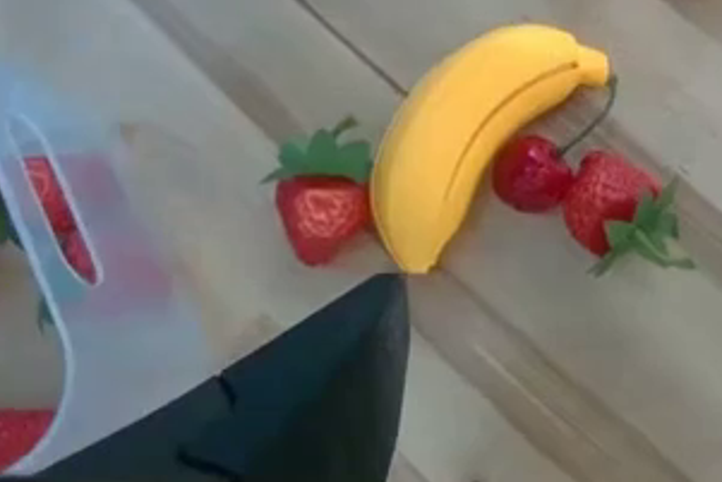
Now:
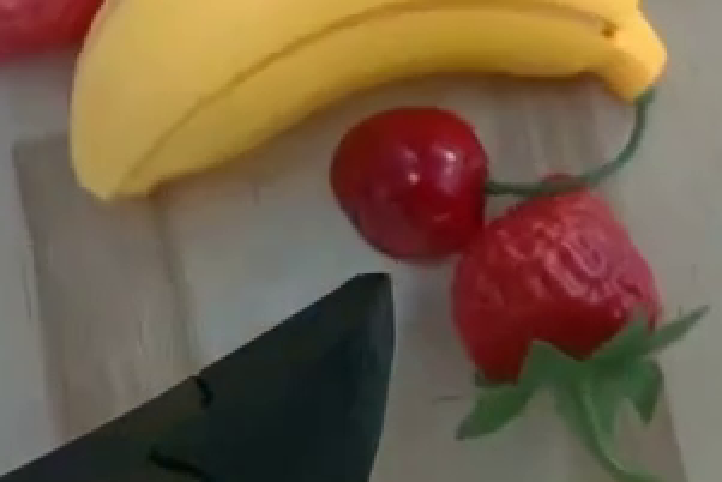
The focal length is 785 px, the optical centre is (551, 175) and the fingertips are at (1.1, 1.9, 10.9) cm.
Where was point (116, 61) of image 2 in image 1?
[400, 212]
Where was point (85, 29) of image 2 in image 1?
[369, 213]
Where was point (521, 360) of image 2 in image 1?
[606, 237]
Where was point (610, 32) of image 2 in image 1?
[576, 64]
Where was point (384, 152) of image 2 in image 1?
[511, 171]
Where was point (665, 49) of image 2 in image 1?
[603, 53]
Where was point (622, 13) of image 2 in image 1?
[575, 53]
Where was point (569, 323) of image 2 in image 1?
[617, 211]
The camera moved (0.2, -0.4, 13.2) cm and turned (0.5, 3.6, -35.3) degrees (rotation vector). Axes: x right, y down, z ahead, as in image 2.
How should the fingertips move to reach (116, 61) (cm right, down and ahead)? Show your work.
In image 1: (400, 212)
Lens distortion: small
With the camera's turn undone = (400, 212) rotated by (-0.5, -3.6, 35.3) degrees = (356, 109)
Parallax in x = 356 - 116 = 240 px
Pixels from centre = 356 - 551 = -195 px
Depth = (focal length × move right - pixels from centre × move ahead) / parallax = (785 × 0.2 - (-195) × 13.2) / 240 = (157 - (-2574)) / 240 = 2731 / 240 = 11.4 cm
Right of the camera = (x - centre x) × depth / focal length = (116 - 551) × 11.4 / 785 = -6.3 cm
Down from the camera = (y - centre y) × depth / focal length = (61 - 175) × 11.4 / 785 = -1.7 cm
Offset = (right, down, depth) - fingertips = (-6.3, -1.7, 11.4) - (1.1, 1.9, 10.9) = (-7.4, -3.6, 0.5) cm
Is that point where the fingertips would close? no
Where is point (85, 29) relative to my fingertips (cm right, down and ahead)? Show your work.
In image 1: (369, 213)
Lens distortion: small
With the camera's turn undone = (369, 213) rotated by (-0.5, -3.6, 35.3) degrees = (329, 91)
Parallax in x = 329 - 85 = 244 px
Pixels from centre = 329 - 551 = -222 px
Depth = (focal length × move right - pixels from centre × move ahead) / parallax = (785 × 0.2 - (-222) × 13.2) / 244 = (157 - (-2930.4)) / 244 = 3087.4 / 244 = 12.7 cm
Right of the camera = (x - centre x) × depth / focal length = (85 - 551) × 12.7 / 785 = -7.5 cm
Down from the camera = (y - centre y) × depth / focal length = (29 - 175) × 12.7 / 785 = -2.4 cm
Offset = (right, down, depth) - fingertips = (-7.5, -2.4, 12.7) - (1.1, 1.9, 10.9) = (-8.6, -4.3, 1.8) cm
Is that point where the fingertips would close? no
